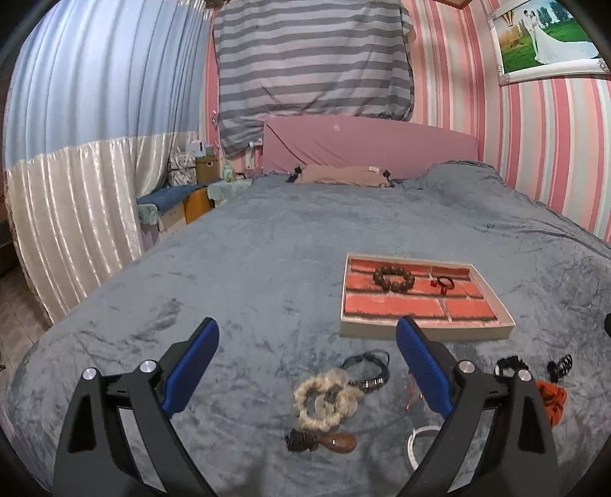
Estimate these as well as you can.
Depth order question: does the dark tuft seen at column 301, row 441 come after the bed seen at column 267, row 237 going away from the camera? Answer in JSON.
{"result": false}
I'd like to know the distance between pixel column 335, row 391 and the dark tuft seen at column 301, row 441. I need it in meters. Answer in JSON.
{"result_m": 0.076}
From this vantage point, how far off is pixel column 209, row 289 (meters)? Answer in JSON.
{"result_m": 0.460}
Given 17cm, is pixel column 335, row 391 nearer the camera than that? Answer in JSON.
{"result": false}
